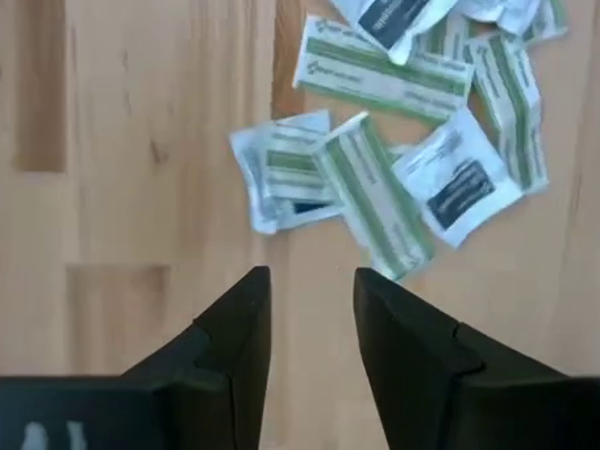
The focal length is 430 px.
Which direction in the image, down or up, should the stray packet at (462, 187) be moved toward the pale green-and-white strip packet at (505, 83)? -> Up.
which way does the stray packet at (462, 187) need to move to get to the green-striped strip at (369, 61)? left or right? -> Left.
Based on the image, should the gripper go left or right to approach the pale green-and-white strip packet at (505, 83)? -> Right.
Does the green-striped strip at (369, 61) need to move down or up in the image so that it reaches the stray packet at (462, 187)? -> Down.
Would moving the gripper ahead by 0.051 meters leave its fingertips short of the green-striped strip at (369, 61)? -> Yep.
